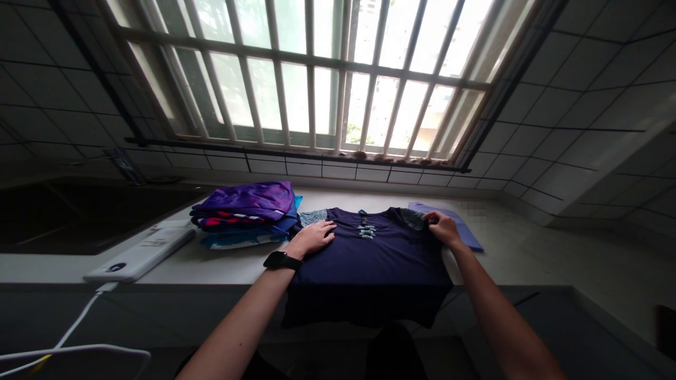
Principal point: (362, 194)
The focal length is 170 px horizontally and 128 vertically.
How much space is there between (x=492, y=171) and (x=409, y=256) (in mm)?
701

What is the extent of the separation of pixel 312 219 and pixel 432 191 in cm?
59.8

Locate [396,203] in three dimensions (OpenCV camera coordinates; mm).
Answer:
(141, 48, 692)

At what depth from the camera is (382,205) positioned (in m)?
0.652

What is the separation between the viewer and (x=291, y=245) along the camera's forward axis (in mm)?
368

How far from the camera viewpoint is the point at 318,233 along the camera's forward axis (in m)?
0.418

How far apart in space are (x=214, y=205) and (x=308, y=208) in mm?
246

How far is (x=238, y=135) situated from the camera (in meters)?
0.665

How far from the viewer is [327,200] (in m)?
0.646

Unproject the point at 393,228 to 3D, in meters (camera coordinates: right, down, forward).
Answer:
(0.094, 0.137, 0.516)

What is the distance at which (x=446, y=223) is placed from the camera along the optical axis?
1.378 feet

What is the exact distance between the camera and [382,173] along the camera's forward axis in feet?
2.499

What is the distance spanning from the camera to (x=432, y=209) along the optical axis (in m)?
0.647

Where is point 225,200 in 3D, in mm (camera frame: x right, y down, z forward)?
(-336, 18, 406)

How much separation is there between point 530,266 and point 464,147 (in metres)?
0.573

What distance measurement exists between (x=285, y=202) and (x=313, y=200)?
0.590 ft

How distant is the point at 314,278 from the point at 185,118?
81.7cm

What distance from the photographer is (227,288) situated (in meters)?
0.344
